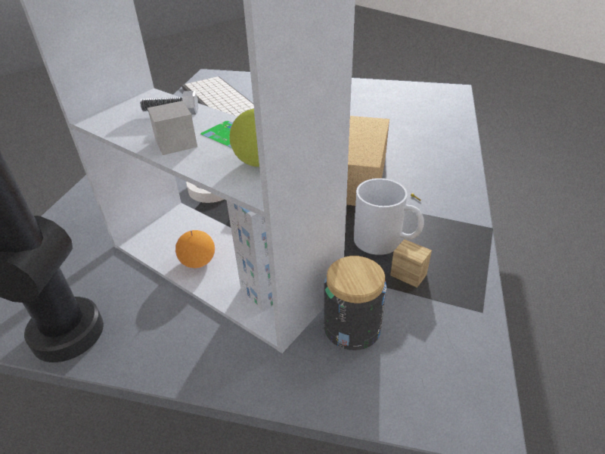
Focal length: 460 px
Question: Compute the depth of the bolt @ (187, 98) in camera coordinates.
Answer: Approximately 69.5 centimeters.

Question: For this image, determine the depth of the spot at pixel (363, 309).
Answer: The spot at pixel (363, 309) sits about 61.0 centimeters away.

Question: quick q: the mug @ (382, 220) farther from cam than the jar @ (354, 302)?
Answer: yes

